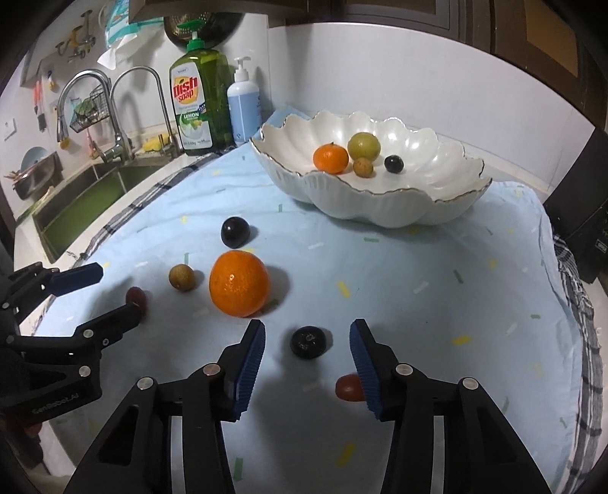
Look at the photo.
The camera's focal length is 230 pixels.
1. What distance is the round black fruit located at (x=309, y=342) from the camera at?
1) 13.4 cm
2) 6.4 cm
1) 13.4 cm
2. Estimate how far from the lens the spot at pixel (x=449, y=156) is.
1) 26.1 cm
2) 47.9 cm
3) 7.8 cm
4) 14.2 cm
1) 26.1 cm
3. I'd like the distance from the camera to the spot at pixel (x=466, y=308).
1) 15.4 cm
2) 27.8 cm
1) 15.4 cm
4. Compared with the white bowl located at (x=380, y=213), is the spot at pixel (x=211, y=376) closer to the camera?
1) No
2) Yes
2) Yes
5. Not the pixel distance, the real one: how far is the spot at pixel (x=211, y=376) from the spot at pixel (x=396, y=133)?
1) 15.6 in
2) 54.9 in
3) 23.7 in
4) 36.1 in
1) 15.6 in
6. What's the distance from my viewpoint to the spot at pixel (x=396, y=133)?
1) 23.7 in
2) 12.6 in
2) 12.6 in
